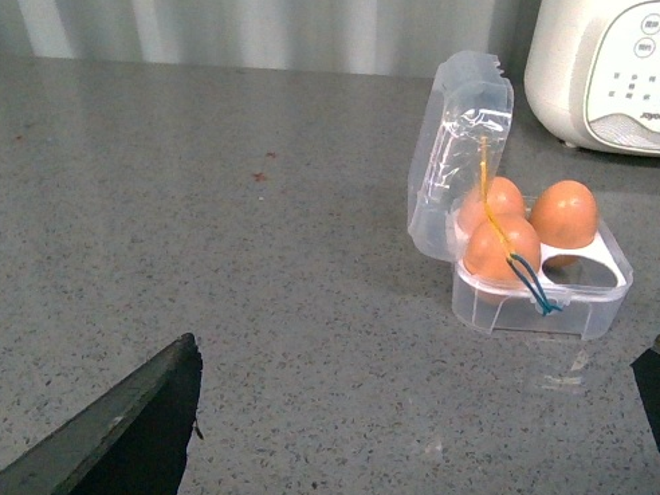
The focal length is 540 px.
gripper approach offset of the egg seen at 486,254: 173 millimeters
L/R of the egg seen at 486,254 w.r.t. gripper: Right
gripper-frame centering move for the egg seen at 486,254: 55 millimeters right / 83 millimeters down
